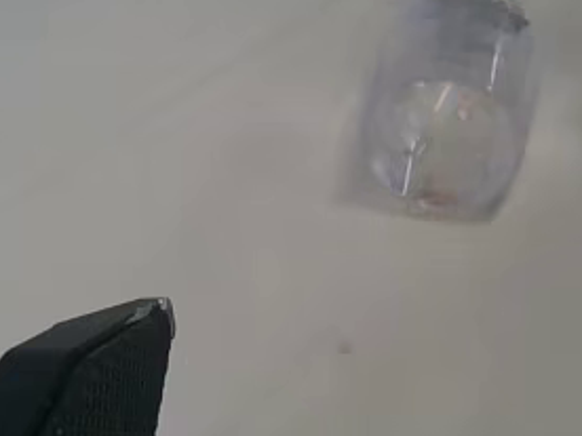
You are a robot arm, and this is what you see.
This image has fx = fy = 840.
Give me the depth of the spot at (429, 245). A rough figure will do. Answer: 29 centimeters.
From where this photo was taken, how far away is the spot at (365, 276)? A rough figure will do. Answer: 28 centimeters.
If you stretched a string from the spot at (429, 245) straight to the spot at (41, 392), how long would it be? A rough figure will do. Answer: 22 centimeters.
